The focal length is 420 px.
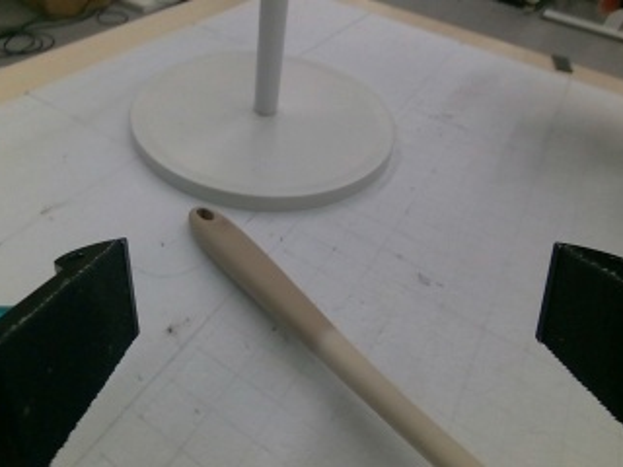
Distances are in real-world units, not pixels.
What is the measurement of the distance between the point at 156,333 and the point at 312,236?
0.360 ft

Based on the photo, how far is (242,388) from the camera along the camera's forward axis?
19.7cm

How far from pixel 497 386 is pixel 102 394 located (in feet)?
0.624

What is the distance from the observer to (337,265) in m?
0.255

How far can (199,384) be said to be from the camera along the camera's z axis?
0.195 meters

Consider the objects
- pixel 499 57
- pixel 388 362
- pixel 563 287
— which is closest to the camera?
pixel 563 287

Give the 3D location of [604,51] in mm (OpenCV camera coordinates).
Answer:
(1587, -988, 2344)

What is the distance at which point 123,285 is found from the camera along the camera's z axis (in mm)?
84

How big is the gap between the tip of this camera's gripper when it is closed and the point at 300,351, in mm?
113

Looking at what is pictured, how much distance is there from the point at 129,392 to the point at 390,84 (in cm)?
35.9

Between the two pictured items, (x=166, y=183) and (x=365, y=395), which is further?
(x=166, y=183)

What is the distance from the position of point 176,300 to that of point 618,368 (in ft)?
0.640

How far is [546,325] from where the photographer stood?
0.302 feet

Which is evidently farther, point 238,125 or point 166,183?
point 238,125

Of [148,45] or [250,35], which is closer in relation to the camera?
[148,45]

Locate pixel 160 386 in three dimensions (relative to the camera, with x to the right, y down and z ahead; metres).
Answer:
(-0.070, 0.071, 0.192)

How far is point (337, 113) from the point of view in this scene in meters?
0.350

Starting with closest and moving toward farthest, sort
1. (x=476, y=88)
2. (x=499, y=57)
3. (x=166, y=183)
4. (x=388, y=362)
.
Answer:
1. (x=388, y=362)
2. (x=166, y=183)
3. (x=476, y=88)
4. (x=499, y=57)

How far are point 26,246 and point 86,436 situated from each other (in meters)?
0.120

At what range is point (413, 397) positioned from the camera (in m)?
0.205

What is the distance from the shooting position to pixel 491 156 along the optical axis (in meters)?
0.359

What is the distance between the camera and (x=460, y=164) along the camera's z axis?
0.344 meters

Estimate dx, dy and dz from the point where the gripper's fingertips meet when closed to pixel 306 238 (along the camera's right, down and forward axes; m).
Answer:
(-0.008, -0.004, 0.153)

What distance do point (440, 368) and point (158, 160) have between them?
216mm

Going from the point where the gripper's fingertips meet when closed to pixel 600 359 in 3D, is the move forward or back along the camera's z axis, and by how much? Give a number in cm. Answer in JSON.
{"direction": "back", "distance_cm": 3.6}

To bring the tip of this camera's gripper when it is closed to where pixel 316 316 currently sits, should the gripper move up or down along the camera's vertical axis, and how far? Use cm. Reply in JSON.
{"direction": "down", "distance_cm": 3.2}

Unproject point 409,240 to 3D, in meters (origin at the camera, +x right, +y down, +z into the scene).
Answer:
(0.064, 0.004, 0.278)
